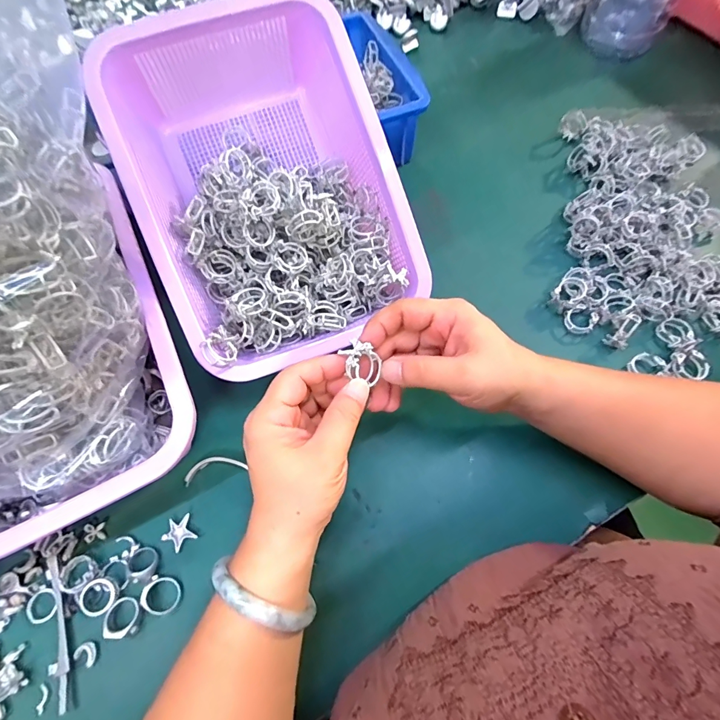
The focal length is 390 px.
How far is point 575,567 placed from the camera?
224 mm

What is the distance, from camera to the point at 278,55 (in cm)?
32.9

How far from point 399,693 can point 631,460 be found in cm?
21.3

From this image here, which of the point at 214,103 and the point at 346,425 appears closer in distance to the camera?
the point at 346,425

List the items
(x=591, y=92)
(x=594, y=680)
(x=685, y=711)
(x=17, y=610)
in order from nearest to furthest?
(x=685, y=711), (x=594, y=680), (x=17, y=610), (x=591, y=92)

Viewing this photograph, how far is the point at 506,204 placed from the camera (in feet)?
1.402

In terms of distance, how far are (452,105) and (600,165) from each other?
192 millimetres

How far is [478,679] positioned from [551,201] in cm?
43.2

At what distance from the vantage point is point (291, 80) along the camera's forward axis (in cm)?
35.0

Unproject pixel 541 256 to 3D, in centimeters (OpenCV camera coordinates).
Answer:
(18.5, -10.6, 40.0)

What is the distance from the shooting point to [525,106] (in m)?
0.496

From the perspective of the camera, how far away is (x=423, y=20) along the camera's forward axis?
542 mm

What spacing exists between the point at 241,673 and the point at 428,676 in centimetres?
10.0

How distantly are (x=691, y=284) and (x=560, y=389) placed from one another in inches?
8.93

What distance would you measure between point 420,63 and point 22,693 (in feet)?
2.393

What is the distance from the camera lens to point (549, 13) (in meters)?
0.533

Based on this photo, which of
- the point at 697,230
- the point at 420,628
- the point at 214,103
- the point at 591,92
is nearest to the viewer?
the point at 420,628

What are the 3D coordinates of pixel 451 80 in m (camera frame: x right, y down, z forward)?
(0.118, -0.360, 0.504)

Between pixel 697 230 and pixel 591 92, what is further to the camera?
pixel 591 92

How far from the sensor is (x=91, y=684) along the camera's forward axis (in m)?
0.260

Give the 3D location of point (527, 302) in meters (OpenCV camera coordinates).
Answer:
(0.159, -0.054, 0.370)

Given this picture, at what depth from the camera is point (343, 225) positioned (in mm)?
328

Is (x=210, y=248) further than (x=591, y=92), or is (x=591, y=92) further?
(x=591, y=92)
